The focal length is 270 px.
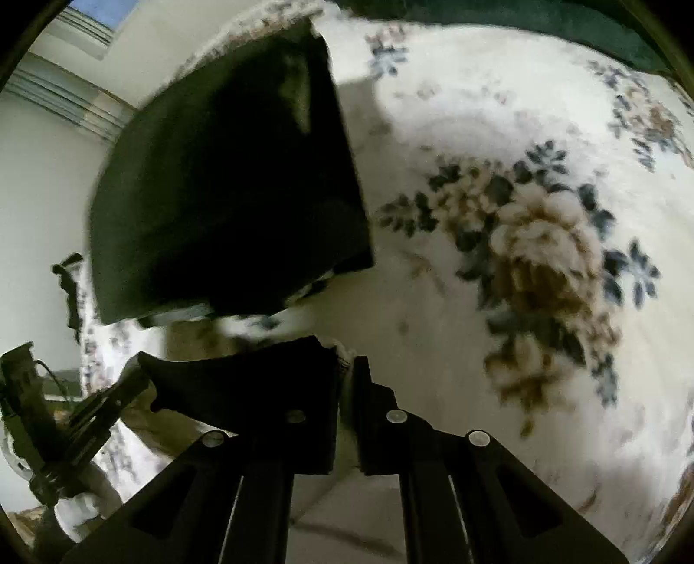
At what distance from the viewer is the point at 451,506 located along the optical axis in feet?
0.130

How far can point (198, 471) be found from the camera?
0.048 metres

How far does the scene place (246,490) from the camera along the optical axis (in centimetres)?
4.4

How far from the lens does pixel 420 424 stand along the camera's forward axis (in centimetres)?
6.9
